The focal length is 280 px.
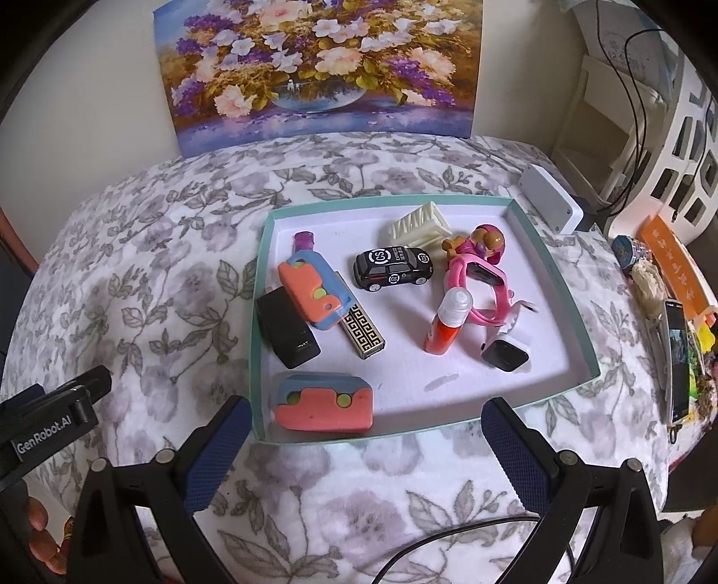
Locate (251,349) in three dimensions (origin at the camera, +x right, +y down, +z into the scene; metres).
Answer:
(-0.085, 0.025, 0.196)

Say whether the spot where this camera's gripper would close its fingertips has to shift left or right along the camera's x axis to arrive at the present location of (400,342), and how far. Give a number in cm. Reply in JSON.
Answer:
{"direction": "right", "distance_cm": 2.9}

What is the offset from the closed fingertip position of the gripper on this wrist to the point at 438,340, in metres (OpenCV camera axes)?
(0.053, -0.019, 0.065)

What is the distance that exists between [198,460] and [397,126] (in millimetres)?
527

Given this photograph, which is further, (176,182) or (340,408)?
(176,182)

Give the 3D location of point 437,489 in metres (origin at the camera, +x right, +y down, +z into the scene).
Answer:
(0.055, 0.129, 0.172)

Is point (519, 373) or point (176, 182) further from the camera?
point (176, 182)

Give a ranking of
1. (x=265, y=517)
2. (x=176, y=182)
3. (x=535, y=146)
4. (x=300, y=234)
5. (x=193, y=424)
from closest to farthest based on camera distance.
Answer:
(x=265, y=517) < (x=193, y=424) < (x=300, y=234) < (x=176, y=182) < (x=535, y=146)

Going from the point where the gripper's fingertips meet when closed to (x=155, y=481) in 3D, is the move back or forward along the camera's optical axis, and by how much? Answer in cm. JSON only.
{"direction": "back", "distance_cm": 8.0}

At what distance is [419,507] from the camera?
165 millimetres

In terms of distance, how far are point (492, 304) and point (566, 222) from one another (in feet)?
0.607

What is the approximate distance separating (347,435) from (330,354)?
6.7cm

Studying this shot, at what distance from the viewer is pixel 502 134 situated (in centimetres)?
45.1

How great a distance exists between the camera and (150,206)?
35.2 cm

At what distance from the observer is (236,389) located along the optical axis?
21.0 centimetres

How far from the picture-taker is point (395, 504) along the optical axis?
6.58 inches

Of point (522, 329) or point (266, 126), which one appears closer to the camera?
point (522, 329)

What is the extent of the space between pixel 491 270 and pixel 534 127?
0.526m

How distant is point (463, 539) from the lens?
149 millimetres

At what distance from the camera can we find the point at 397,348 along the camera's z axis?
22.4 cm

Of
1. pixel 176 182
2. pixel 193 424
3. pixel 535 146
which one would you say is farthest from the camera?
pixel 535 146

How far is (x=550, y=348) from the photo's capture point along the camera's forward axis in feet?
0.723

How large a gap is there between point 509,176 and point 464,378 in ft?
1.130

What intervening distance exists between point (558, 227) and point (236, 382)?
0.419m

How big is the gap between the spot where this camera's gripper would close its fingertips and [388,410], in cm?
8.2

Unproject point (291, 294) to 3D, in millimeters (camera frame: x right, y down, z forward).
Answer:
(-58, -18, 216)

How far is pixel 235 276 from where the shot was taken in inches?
10.50
